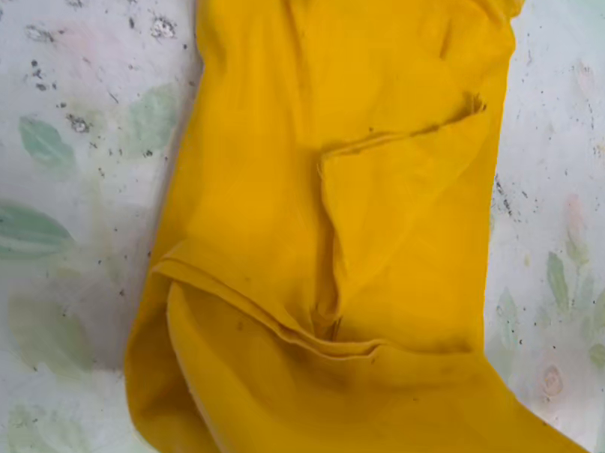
> Report the depth value at the surface at <499, 124>. Answer in centimetres.
35.4 cm
> what is distance of the surface at <435, 54> to the camera
Answer in centimetres.
32.1 cm
> Quick check: how far is the surface at <352, 246> from the surface at <499, 124> in centimetres?
16.4 cm
> What distance separates the surface at <564, 107> from the camera in centimetres?
42.5 cm
